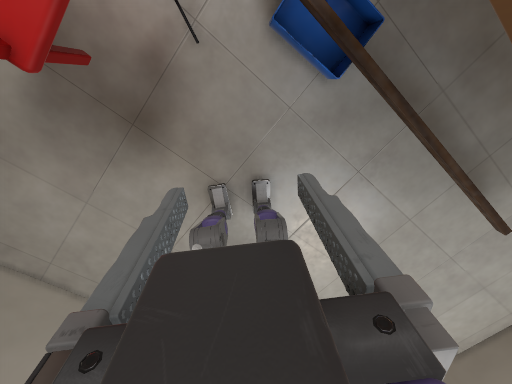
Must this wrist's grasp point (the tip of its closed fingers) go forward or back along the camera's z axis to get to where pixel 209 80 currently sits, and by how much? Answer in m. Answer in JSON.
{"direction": "forward", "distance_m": 0.706}

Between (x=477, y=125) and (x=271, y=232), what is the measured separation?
3.563 feet

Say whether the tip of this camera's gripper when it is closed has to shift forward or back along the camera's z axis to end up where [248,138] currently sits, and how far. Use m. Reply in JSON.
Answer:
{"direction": "forward", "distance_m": 0.815}

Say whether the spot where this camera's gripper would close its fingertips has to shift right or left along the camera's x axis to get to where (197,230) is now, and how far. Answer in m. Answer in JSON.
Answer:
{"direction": "left", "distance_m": 0.167}

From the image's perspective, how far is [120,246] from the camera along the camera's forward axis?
1.185 m

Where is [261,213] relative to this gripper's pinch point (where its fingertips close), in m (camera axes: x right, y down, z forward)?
(0.029, 0.076, 0.641)

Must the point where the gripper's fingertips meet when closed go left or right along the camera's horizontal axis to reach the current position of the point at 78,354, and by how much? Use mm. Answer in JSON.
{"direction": "left", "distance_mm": 31}

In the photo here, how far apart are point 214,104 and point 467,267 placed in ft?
5.810

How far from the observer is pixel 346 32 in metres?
0.691

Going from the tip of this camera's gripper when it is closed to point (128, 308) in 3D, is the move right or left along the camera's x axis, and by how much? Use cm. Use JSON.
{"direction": "left", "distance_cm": 3.5}

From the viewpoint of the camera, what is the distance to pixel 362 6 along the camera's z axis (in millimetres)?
759

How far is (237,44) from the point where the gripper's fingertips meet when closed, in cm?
84.8

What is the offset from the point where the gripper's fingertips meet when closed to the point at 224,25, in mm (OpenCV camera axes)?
(-99, -577, 633)

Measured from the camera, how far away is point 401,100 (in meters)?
0.791

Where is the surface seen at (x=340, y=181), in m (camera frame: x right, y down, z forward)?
(0.405, -0.050, 1.106)

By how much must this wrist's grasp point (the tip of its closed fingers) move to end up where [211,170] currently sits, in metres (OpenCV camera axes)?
(-0.189, -0.096, 0.867)

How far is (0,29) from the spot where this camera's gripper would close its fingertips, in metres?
0.574

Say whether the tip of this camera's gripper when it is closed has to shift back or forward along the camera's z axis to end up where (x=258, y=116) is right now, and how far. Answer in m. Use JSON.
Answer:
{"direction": "forward", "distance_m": 0.777}

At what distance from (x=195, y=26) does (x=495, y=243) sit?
1928mm

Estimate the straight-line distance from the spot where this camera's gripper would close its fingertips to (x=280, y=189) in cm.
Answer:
94.3
